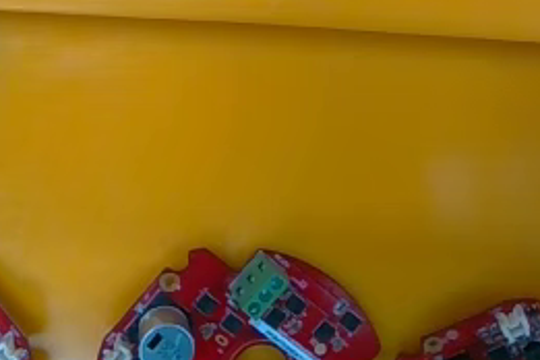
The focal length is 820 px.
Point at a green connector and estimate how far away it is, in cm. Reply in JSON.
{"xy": [259, 284], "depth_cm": 24.9}
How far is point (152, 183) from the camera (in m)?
0.248
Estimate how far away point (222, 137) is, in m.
0.245
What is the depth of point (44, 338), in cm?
26.0
